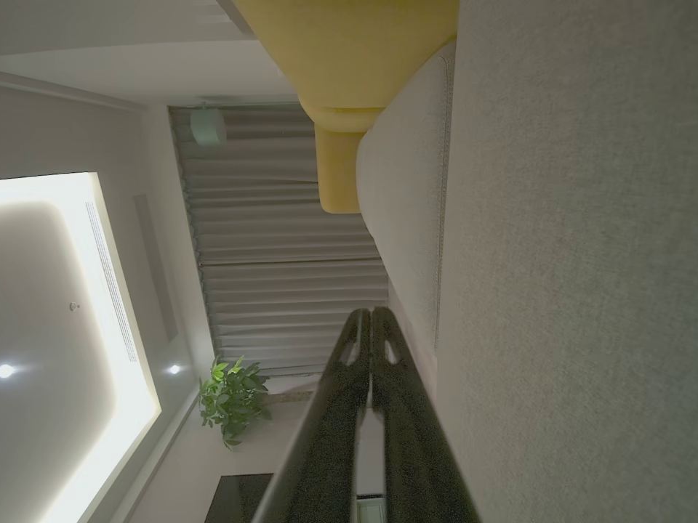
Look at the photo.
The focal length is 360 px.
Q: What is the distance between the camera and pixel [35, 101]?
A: 7.8 feet
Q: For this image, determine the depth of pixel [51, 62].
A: 6.1 feet
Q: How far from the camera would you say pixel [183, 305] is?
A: 13.2 feet
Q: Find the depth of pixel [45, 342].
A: 7.9 feet
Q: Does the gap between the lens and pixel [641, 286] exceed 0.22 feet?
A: yep
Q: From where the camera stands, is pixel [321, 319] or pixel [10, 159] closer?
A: pixel [10, 159]
